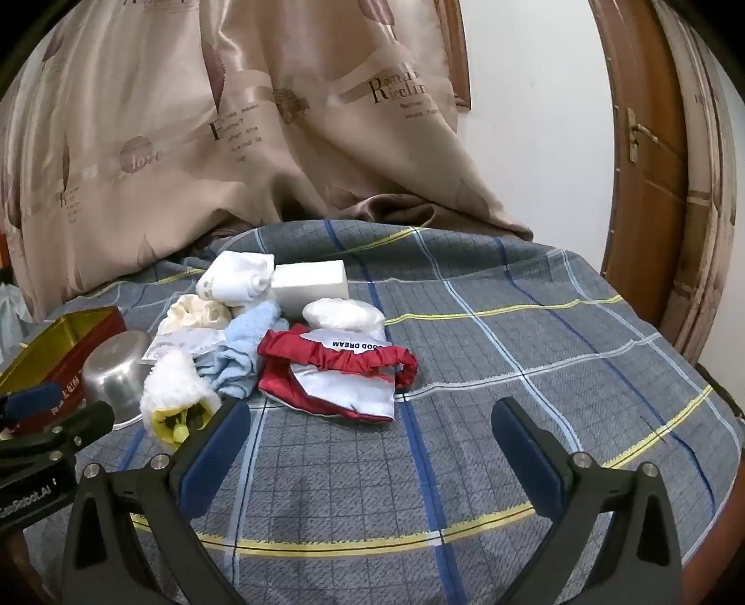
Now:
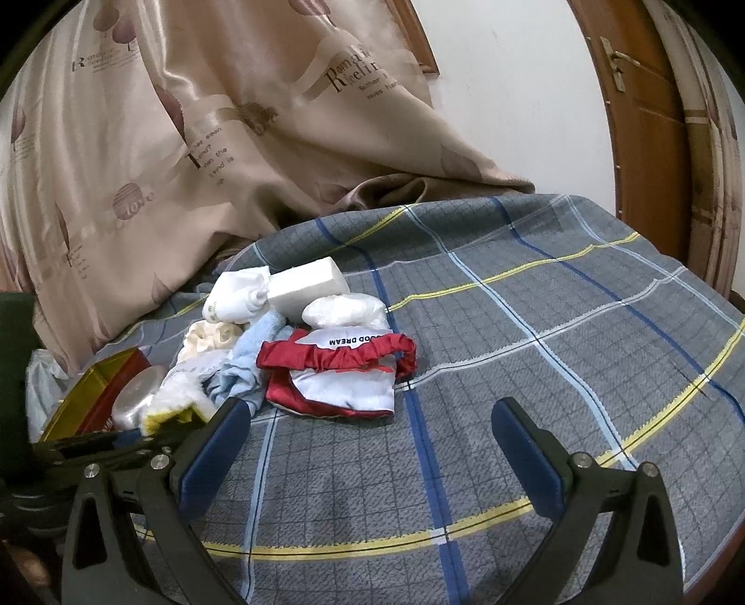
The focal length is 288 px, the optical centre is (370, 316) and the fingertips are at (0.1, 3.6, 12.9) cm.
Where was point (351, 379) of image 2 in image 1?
[356, 383]
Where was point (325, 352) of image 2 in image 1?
[329, 352]
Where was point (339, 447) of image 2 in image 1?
[336, 447]
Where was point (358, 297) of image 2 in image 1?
[362, 305]
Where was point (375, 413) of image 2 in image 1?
[375, 419]
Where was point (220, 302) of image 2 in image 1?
[218, 280]
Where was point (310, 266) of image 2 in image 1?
[321, 265]
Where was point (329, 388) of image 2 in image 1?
[334, 388]
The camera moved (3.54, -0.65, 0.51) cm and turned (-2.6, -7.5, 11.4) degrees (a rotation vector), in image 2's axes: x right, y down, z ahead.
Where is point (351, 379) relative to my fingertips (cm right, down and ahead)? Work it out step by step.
Same point in image 1: (356, 383)
Lens distortion: small
Corrected for the turn = (356, 383) rotated by (2.6, 7.5, -11.4) degrees = (406, 367)
Parallax in x = 406 - 351 = 55 px
Pixels from centre = 406 - 370 = 36 px
Depth = (focal length × move right - pixels from centre × move ahead) / parallax = (288 × 3.54 - 36 × 0.51) / 55 = (1019.52 - 18.36) / 55 = 1001.16 / 55 = 18.2 cm
Right of the camera ≈ -1.3 cm
Down from the camera ≈ 4.1 cm
From the fingertips = (right, down, depth) - fingertips = (-1.3, 4.1, 18.2) - (0.1, 3.6, 12.9) = (-1.4, 0.5, 5.3) cm
Would closing now pinch that exact spot? no
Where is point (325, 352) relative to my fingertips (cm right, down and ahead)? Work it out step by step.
Same point in image 1: (329, 352)
Lens distortion: small
Corrected for the turn = (329, 352) rotated by (2.6, 7.5, -11.4) degrees = (373, 342)
Parallax in x = 373 - 325 = 48 px
Pixels from centre = 373 - 370 = 3 px
Depth = (focal length × move right - pixels from centre × move ahead) / parallax = (288 × 3.54 - 3 × 0.51) / 48 = (1019.52 - 1.53) / 48 = 1017.99 / 48 = 21.2 cm
Right of the camera = (x - centre x) × depth / focal length = (325 - 370) × 21.2 / 288 = -3.3 cm
Down from the camera = (y - centre y) × depth / focal length = (352 - 316) × 21.2 / 288 = 2.6 cm
From the fingertips = (right, down, depth) - fingertips = (-3.3, 2.6, 21.2) - (0.1, 3.6, 12.9) = (-3.4, -1.0, 8.3) cm
Would closing now pinch that exact spot? no
